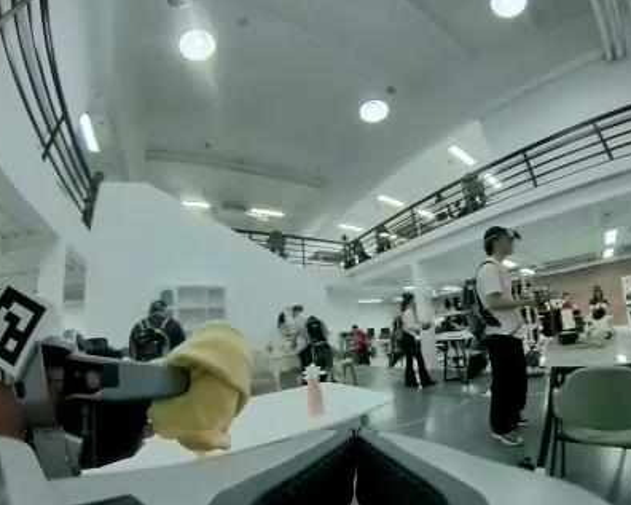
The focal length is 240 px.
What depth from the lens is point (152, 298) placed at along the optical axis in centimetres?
327.2

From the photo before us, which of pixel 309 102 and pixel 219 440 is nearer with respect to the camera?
pixel 219 440

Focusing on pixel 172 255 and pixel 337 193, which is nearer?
pixel 172 255

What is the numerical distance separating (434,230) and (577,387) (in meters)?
4.401

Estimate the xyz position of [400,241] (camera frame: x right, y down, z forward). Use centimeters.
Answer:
(213.5, -33.4, 592.8)

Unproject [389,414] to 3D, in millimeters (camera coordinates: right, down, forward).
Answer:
(844, 1922, 2346)

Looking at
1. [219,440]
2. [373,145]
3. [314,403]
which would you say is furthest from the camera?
[373,145]

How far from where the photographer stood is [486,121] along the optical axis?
411.6cm

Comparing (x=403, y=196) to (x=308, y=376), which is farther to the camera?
(x=403, y=196)

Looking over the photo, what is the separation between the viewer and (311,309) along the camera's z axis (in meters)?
4.709

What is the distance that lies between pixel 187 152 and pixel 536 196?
7787 mm

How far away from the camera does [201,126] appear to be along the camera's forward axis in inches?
221.75

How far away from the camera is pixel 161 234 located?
12.040 ft

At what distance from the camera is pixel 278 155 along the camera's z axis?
22.547 ft

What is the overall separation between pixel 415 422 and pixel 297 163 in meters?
7.018

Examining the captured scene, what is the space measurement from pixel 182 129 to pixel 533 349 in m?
8.579

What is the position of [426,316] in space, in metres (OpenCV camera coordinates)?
(2.268, 1.261, 4.478)

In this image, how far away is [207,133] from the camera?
5859 millimetres

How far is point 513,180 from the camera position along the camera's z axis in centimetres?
353.2

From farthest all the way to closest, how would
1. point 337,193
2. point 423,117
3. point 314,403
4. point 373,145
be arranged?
point 337,193, point 373,145, point 423,117, point 314,403

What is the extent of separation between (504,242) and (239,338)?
2144mm

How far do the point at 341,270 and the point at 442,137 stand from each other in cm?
426.5

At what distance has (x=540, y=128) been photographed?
308.9 centimetres
